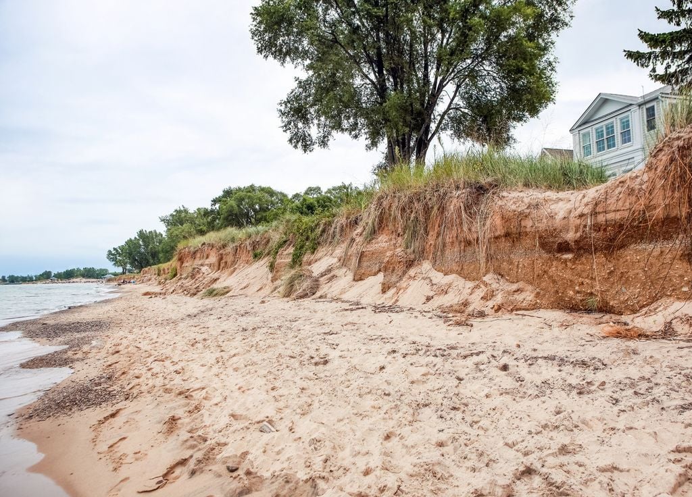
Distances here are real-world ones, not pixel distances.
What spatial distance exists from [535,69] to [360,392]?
42.9ft

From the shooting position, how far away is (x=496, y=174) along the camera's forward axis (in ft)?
20.2

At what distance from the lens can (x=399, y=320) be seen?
527 cm

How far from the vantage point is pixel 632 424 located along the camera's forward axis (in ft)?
6.73

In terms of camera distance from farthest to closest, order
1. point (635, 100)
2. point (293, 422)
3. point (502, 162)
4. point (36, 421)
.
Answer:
point (635, 100) → point (502, 162) → point (36, 421) → point (293, 422)

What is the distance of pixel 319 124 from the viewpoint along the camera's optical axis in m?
15.8

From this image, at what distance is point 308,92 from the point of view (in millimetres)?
15445

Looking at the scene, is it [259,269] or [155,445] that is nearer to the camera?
[155,445]

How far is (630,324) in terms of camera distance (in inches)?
147

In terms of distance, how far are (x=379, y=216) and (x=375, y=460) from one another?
650cm

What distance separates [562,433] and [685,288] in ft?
8.89

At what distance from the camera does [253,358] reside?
438cm

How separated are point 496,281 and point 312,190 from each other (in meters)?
32.7

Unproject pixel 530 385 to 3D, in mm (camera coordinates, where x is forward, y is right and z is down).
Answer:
(2701, 1337, 995)

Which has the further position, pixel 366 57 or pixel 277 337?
pixel 366 57

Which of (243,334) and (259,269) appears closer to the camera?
(243,334)

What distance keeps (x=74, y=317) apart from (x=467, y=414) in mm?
14975

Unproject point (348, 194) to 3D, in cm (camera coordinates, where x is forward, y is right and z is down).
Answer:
(1016, 6, -146)

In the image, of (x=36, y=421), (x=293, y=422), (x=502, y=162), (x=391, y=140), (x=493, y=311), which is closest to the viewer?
(x=293, y=422)

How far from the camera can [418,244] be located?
7.08 m

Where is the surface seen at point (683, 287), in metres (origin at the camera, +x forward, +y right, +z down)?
(3.68, 3.32, 0.38)

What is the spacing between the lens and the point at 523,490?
1.73m

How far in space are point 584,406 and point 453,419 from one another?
2.63ft
